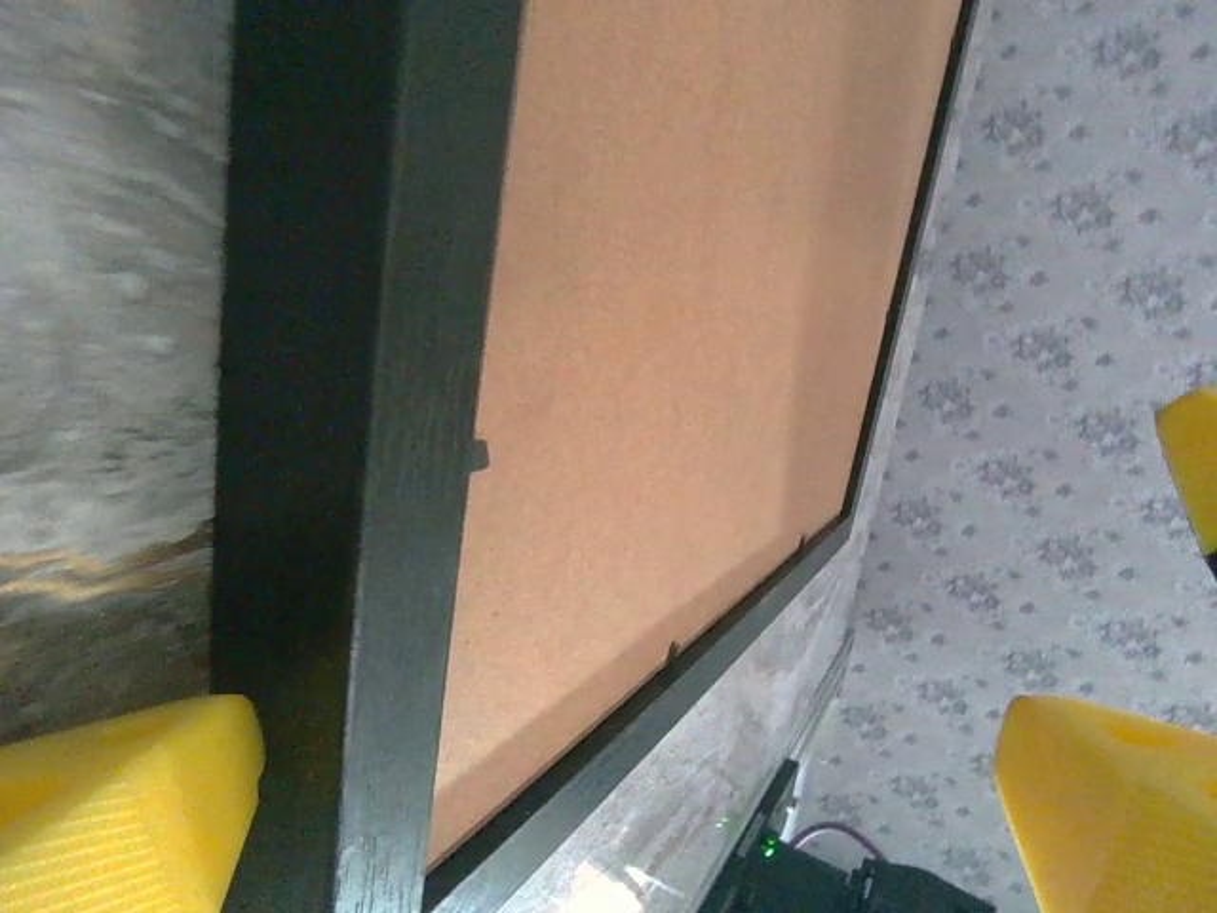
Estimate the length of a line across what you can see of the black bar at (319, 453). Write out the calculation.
Actual size ~ 3.1 cm
Endpoints: (219, 449), (470, 460)
Apparent size = sqrt((470 - 219)**2 + (460 - 449)**2) = 251 px
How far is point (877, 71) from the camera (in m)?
0.299
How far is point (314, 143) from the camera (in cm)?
8.2
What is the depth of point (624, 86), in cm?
14.6
